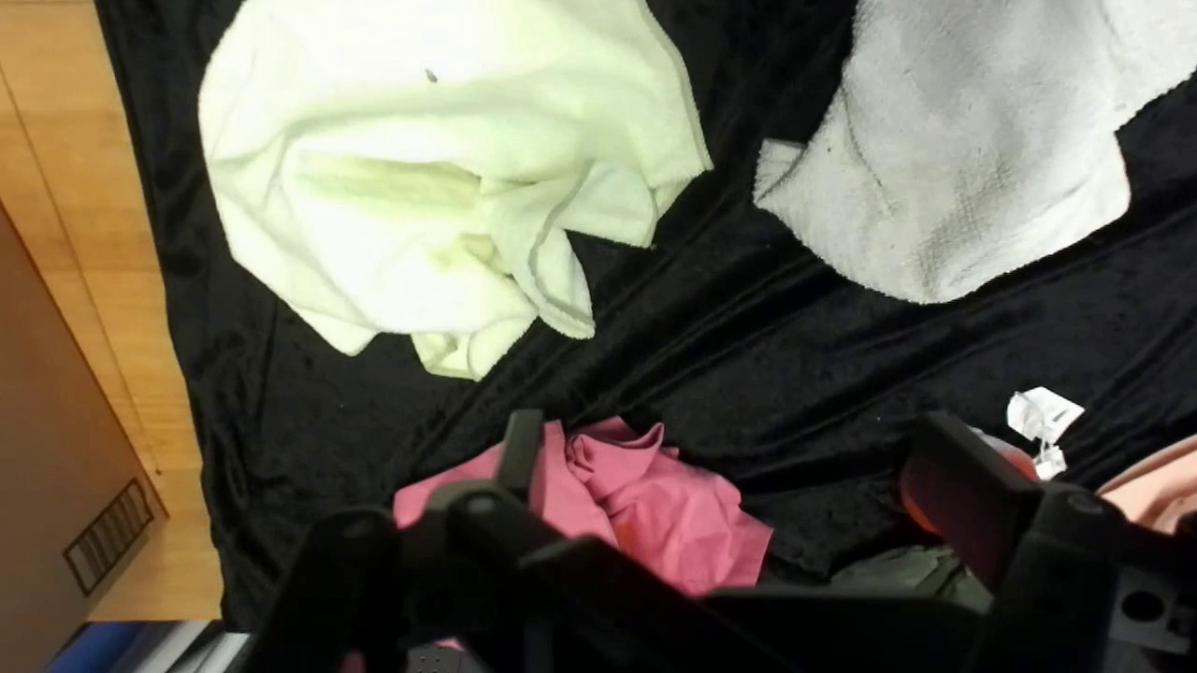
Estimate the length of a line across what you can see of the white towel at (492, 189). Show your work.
Actual size ≈ 26.6 cm
Edges: (213, 189), (681, 189)
Size in pixels = 681 - 213 = 468 px
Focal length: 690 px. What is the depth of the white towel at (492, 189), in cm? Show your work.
Depth = focal length × actual size / size in pixels = 690 × 26.6 / 468 = 39.2 cm
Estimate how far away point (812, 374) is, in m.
0.469
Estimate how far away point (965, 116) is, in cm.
34.7
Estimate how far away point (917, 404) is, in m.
0.478
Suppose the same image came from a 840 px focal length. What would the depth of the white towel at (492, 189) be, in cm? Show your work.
Depth = focal length × actual size / size in pixels = 840 × 26.6 / 468 = 47.7 cm
